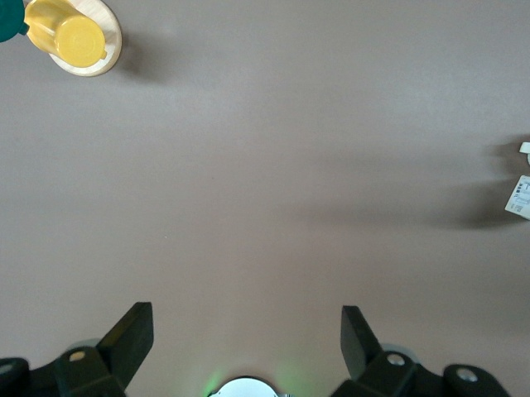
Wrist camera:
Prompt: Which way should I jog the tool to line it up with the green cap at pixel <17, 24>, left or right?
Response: left

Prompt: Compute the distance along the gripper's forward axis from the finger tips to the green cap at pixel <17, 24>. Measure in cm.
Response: 20.9

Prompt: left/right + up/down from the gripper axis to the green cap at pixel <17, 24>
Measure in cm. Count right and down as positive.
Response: -26.5, -24.1

